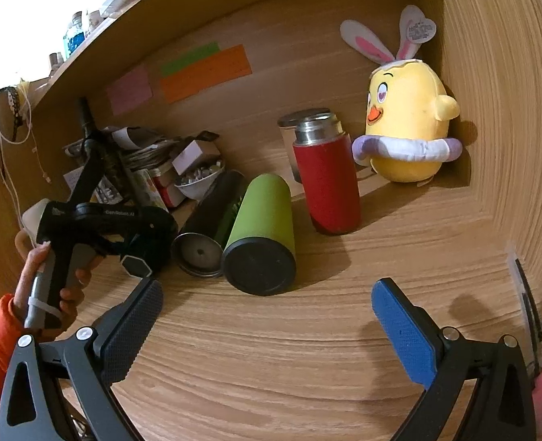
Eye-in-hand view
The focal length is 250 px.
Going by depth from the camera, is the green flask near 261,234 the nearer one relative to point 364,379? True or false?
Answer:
false
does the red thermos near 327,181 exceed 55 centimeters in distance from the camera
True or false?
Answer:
false
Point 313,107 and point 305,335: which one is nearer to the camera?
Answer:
point 305,335
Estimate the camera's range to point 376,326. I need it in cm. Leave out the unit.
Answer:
16.3
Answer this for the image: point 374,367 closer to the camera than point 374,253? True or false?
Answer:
true
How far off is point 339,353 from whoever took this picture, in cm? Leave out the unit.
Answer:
15.5
